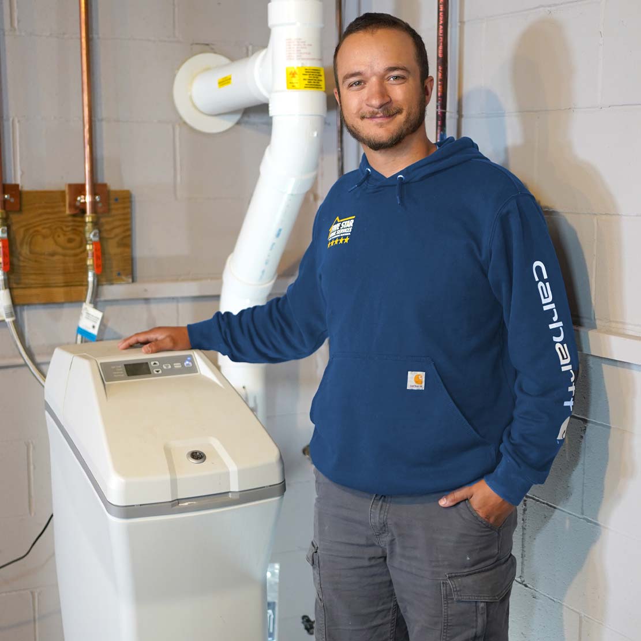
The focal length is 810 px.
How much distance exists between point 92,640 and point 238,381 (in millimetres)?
716

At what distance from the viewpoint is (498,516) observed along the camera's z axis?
1.29m

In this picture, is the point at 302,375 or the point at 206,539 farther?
the point at 302,375

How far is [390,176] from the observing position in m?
1.40

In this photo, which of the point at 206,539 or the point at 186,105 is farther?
the point at 186,105

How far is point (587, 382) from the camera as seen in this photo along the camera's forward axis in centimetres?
146

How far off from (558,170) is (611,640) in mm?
857

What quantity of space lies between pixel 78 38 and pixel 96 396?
964mm

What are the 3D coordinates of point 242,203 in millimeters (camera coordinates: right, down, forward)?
(-206, -310, 2137)

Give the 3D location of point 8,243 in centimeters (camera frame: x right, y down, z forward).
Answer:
(-73, -18, 188)

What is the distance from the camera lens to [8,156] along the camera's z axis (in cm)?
187

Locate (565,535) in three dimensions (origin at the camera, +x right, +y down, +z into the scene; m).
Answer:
(0.47, 0.41, 1.54)

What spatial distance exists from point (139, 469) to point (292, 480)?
3.53 feet

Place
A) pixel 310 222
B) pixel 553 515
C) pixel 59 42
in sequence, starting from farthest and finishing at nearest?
pixel 310 222, pixel 59 42, pixel 553 515

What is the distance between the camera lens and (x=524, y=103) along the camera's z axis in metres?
1.53

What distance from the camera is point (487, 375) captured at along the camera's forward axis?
132cm

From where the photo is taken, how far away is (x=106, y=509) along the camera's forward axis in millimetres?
1239

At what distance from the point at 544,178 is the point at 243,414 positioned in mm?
707

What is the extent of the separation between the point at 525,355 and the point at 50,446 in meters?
1.01

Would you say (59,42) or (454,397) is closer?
(454,397)

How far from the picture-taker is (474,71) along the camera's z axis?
1.66 metres

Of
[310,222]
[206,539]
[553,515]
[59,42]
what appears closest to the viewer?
[206,539]

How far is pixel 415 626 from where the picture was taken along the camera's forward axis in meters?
1.34
